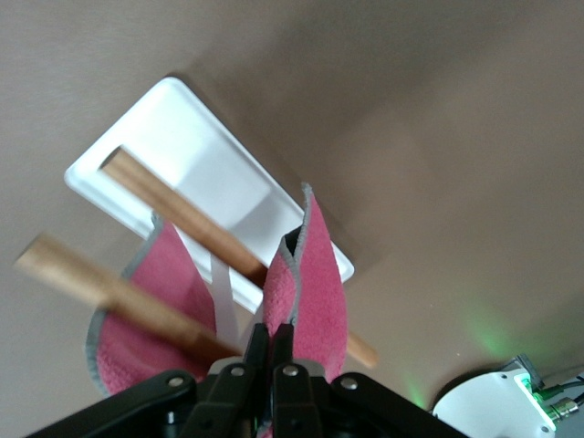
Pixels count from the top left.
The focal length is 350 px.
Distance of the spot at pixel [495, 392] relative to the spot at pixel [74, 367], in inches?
It's about 21.9 inches.
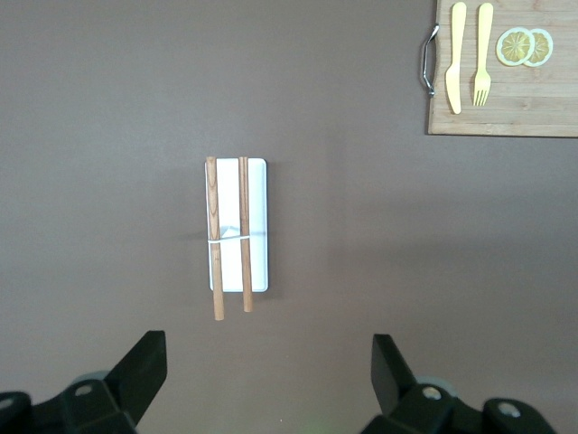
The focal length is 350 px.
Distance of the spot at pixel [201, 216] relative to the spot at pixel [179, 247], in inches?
It's about 2.8 inches.
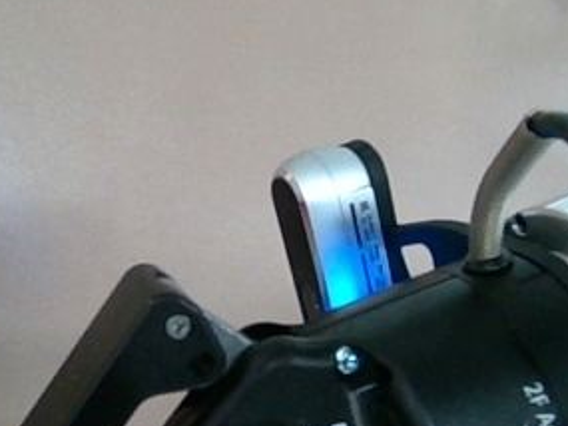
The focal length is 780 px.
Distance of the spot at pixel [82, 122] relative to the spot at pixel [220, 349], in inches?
It's about 12.7 inches.
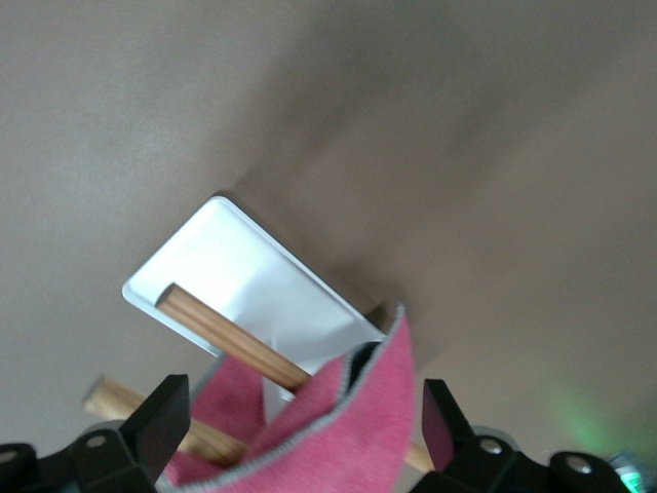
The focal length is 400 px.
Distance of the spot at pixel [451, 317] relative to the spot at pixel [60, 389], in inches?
It's about 13.1 inches.
